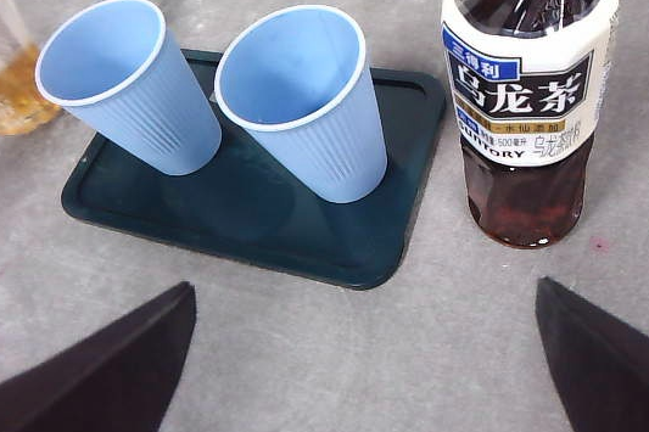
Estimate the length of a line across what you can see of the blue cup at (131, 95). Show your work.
Real span: about 7.4 cm
Edge pixels: (106, 135), (171, 35)
Span in pixels = sqrt((171 - 106)^2 + (135 - 35)^2) = 119 px
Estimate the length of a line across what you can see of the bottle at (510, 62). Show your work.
Real span: about 5.6 cm
Edge pixels: (447, 62), (609, 62)
Span in pixels = 609 - 447 = 162 px
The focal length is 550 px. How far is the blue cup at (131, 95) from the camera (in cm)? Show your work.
Distance = focal length * real span / span in pixels = 550 * 7.4 / 119 = 34.2 cm
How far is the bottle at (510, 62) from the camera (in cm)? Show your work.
Distance = focal length * real span / span in pixels = 550 * 5.6 / 162 = 19.0 cm
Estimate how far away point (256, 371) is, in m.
0.319
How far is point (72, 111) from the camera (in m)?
0.317
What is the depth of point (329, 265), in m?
0.335
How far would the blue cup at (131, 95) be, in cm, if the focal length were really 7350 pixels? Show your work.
Distance = focal length * real span / span in pixels = 7350 * 7.4 / 119 = 457.1 cm
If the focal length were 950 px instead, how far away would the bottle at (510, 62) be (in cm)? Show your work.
Distance = focal length * real span / span in pixels = 950 * 5.6 / 162 = 32.8 cm
